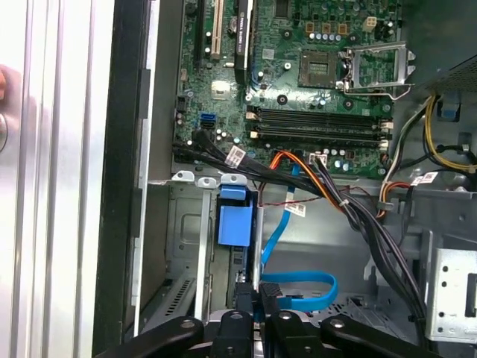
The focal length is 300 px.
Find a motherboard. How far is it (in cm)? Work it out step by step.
Position in the image: (267, 65)
Edge pixels: (180, 73), (381, 89)
Apparent size = sqrt((381 - 180)^2 + (89 - 73)^2) = 202 px
Physical size ≈ 22.5 cm
Distance from the camera = focal length * physical size / apparent size = 300 * 22.5 / 202 = 33.4 cm
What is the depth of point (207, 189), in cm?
20.2
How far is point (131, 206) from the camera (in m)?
0.186
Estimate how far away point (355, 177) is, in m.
0.337
